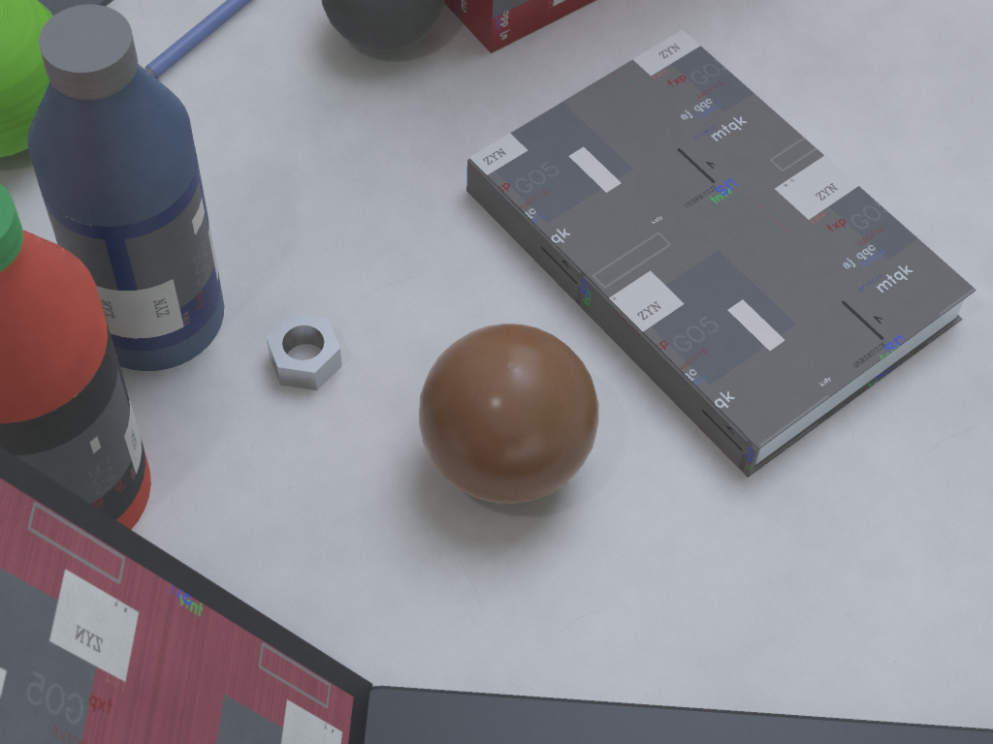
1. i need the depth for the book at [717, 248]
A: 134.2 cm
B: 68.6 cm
B
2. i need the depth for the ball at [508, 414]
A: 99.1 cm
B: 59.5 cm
B
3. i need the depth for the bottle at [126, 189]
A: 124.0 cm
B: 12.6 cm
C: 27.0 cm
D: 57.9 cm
D
